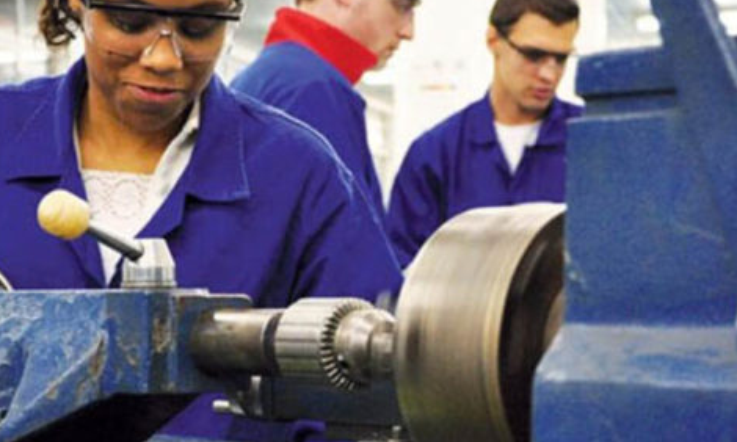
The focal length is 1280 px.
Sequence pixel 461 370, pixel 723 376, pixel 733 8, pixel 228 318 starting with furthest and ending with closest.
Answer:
pixel 733 8 > pixel 228 318 > pixel 461 370 > pixel 723 376

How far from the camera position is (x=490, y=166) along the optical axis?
2843 millimetres

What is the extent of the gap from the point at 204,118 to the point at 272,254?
0.56 ft

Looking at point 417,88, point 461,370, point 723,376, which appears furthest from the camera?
point 417,88

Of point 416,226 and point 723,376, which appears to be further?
point 416,226

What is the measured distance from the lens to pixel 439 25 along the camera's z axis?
504 centimetres

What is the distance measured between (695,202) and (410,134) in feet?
14.3

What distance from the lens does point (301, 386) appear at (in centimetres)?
103

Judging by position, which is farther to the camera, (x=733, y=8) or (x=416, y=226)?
(x=733, y=8)

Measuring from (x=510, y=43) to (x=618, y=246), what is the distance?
2.36m

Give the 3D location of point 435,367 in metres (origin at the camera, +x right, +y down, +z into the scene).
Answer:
(0.03, 0.07, 0.65)

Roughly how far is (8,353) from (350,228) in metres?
0.64

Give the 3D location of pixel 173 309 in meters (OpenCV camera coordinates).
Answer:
(-0.13, 0.06, 0.86)

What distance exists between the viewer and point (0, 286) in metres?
1.09

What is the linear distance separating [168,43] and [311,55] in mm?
909

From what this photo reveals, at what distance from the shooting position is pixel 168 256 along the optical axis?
35.3 inches

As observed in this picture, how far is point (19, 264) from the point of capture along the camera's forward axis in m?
1.38

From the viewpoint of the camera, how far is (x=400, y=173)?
9.33ft

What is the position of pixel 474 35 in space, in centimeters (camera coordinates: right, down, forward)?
(42, -73, 504)

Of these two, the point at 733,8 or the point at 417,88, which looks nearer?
the point at 417,88

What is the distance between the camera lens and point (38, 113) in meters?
1.44

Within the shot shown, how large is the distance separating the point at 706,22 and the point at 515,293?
0.17 meters

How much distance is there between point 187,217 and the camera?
139cm
